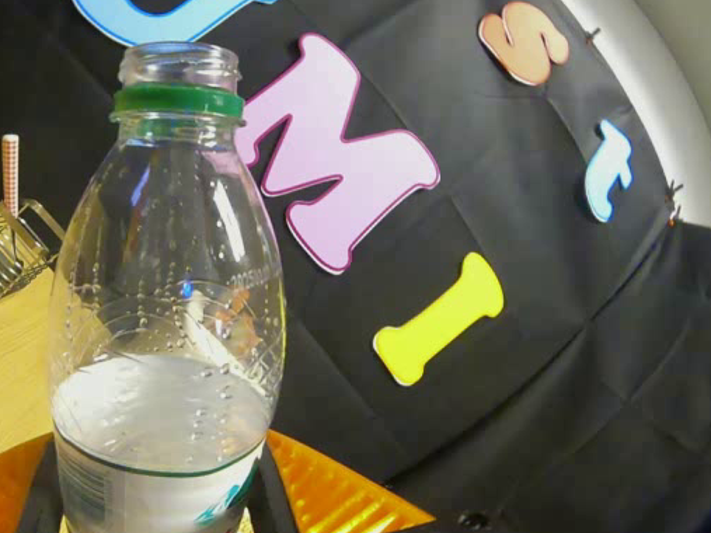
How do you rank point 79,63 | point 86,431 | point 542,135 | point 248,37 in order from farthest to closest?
point 542,135 > point 248,37 > point 79,63 > point 86,431

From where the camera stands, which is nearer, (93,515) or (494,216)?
(93,515)

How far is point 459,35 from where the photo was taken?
805 millimetres

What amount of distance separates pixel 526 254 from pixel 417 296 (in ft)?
0.912

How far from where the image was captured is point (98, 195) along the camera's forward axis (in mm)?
89

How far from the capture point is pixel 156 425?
0.299ft

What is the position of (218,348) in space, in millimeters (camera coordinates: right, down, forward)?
(-29, 21, 97)

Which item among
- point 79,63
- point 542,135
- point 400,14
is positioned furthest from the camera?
point 542,135

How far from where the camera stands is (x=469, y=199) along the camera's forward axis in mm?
832

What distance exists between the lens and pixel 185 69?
0.091m

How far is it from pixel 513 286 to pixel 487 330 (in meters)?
0.110

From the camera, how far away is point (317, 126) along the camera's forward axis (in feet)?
2.308

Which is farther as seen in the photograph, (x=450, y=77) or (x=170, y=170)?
(x=450, y=77)

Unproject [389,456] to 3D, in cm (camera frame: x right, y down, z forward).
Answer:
(10.2, 42.8, 86.6)

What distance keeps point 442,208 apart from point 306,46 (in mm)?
385

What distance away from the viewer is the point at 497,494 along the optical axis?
0.954m

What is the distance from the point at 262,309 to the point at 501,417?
3.171ft

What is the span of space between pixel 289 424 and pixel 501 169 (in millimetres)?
661

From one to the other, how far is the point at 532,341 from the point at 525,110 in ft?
1.750

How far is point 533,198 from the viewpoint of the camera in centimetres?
89.9

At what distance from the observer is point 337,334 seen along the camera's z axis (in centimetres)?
76.9

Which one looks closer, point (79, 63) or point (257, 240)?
point (257, 240)

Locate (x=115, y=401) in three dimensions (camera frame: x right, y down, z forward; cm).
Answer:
(-5.1, 3.6, 8.9)
